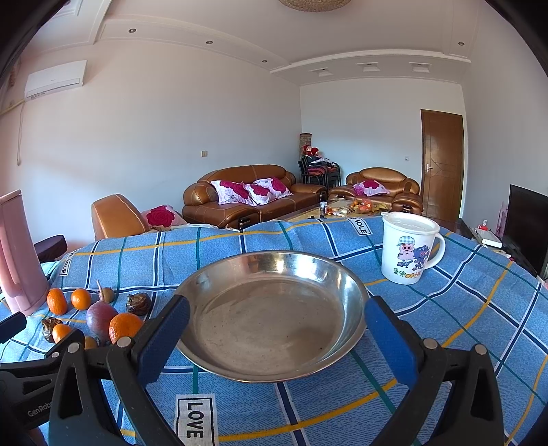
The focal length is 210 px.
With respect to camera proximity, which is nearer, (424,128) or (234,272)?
(234,272)

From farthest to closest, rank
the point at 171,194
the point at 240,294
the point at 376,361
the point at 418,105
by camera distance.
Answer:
1. the point at 418,105
2. the point at 171,194
3. the point at 240,294
4. the point at 376,361

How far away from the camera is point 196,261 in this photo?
328 mm

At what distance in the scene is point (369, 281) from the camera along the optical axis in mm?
308

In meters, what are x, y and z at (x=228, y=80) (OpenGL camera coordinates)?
(-0.758, 2.463, -2.612)

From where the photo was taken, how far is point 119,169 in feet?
5.846

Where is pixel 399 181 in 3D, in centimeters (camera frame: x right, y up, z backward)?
(213.3, 95.3, -312.5)

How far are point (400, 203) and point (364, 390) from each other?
10.359ft

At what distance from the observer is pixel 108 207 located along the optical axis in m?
1.030

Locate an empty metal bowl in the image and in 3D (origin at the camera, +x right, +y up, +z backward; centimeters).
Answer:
[271,343], at (-0.6, -11.6, -20.7)

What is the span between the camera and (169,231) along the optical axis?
0.360 meters

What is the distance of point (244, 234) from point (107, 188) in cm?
231.5

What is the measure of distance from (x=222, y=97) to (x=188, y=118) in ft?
2.328

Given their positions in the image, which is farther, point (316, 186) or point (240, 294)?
point (316, 186)

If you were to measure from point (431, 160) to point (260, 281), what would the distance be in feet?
14.009

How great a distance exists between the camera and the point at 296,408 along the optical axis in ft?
0.426

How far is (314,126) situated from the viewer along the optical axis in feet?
13.549

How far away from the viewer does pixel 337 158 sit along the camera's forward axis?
4048 millimetres
